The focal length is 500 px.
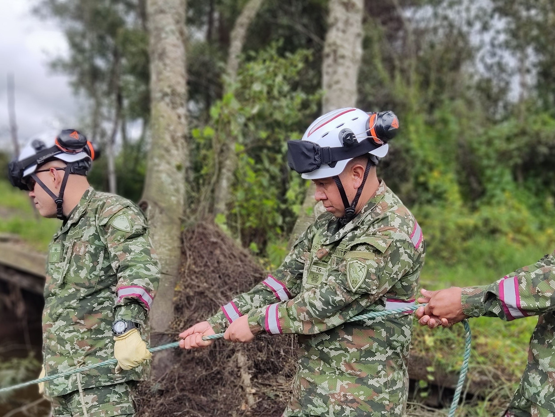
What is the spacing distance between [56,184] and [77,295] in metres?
0.61

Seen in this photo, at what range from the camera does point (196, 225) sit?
4141 millimetres

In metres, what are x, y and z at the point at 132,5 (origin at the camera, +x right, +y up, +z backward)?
(-3.18, 4.45, -11.27)

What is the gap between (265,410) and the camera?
3.02 meters

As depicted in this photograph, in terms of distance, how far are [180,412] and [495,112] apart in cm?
1012

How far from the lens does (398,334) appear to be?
2.02 metres

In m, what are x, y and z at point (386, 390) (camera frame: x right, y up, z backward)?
(0.44, -0.73, -1.98)

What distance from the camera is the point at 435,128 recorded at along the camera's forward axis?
9571 millimetres

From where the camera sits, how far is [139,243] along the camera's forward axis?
2.45m

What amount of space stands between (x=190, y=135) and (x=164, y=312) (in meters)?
1.89

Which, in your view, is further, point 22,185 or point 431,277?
point 431,277

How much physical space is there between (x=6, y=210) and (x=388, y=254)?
11.6 meters

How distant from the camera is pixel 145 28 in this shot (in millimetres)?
10041

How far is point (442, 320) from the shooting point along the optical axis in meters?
1.86

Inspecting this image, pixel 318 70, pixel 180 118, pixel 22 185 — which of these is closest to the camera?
pixel 22 185

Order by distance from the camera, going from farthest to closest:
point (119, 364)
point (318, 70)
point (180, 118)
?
point (318, 70), point (180, 118), point (119, 364)

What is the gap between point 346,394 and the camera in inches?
76.6

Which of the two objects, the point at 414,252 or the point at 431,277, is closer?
the point at 414,252

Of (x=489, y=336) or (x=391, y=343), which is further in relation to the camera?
(x=489, y=336)

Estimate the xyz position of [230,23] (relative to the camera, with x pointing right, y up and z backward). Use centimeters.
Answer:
(-86, 339, -932)

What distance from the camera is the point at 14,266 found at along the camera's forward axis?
750 centimetres

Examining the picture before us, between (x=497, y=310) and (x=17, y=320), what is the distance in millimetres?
9740

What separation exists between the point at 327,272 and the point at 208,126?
8.50 ft
